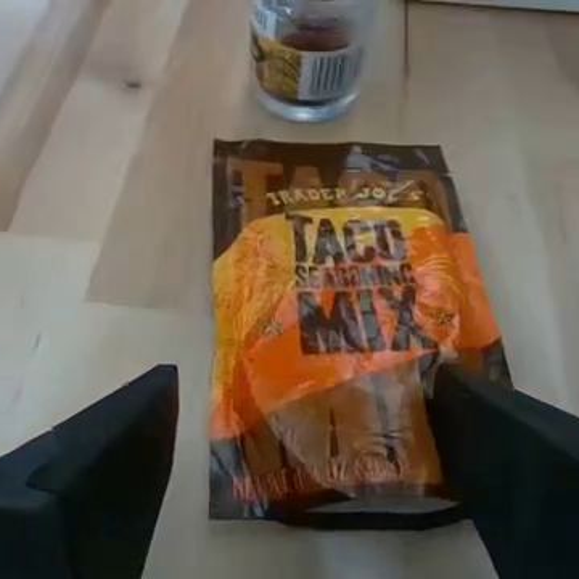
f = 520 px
the packet at column 351, row 304 width: 7 cm
the packet at column 351, row 304 observed depth: 14 cm
